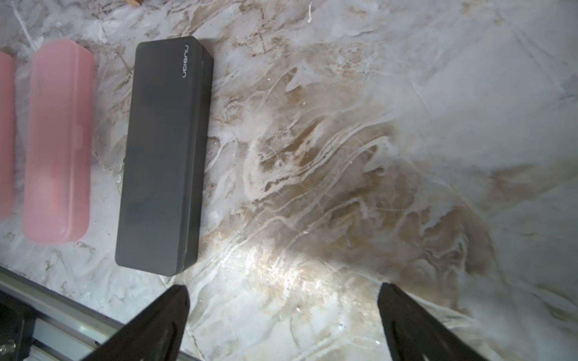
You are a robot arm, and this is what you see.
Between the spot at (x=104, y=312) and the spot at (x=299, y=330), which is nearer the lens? spot at (x=299, y=330)
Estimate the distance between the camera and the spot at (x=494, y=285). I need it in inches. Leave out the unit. 5.4
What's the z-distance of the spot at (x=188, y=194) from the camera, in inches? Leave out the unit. 6.9
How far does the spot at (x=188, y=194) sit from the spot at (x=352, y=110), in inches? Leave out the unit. 6.1
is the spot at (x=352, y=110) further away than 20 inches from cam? no
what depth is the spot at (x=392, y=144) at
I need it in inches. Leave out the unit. 6.2
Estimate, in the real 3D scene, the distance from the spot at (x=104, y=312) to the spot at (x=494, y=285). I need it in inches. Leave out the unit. 13.9
